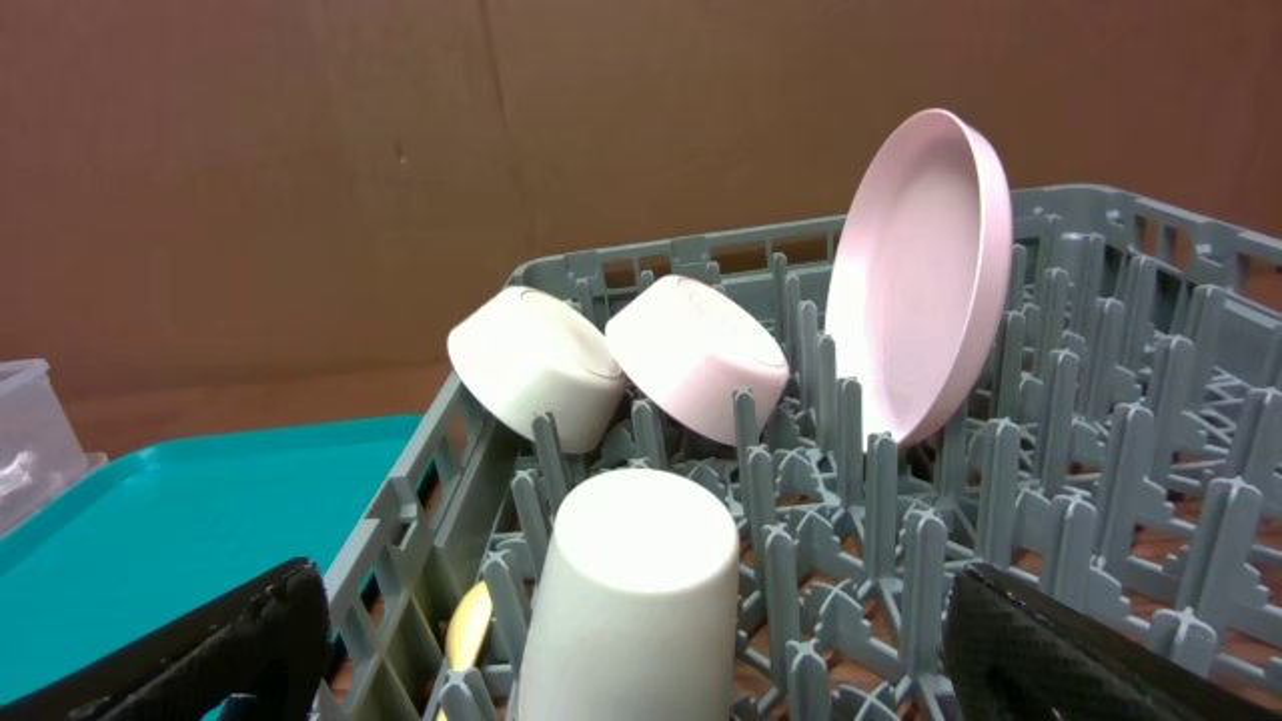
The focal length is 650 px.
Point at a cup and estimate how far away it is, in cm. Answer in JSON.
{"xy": [629, 641], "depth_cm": 18.2}
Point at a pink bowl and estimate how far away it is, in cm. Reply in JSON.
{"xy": [924, 251], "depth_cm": 37.1}
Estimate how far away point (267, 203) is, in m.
0.606
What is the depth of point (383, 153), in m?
0.574
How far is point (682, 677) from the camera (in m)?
0.187
